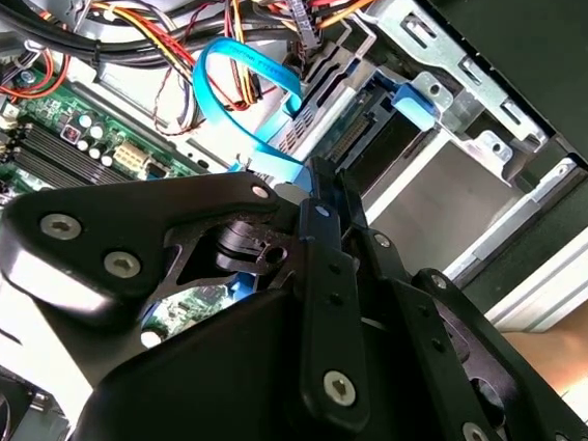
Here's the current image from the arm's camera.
At what distance from the camera does point (20, 211) appear?
7.0 cm

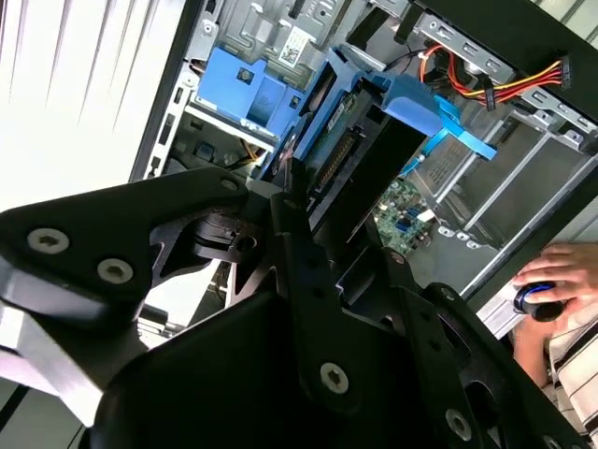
At what distance from the camera does point (414, 340) appear?
8.6 cm

